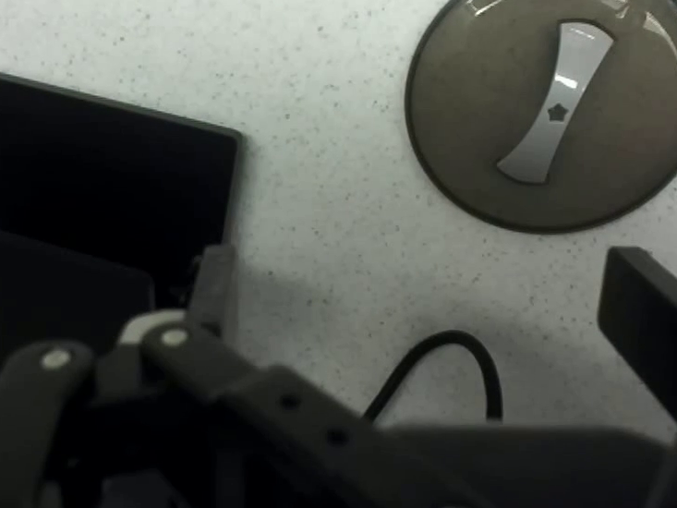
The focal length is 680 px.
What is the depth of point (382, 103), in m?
0.285
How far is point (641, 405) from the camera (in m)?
0.308
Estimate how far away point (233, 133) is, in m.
0.290
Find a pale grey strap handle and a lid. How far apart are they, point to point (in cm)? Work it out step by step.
Pale grey strap handle: at (584, 41), depth ≈ 25.8 cm
Lid: at (560, 80), depth ≈ 26.5 cm
Difference in the image plane ≈ 1.5 cm
Depth difference = 26.5 − 25.8 = 0.7 cm
Distance = √(difference in the image plane² + depth difference²) = √(1.5² + 0.7²) = 1.7 cm
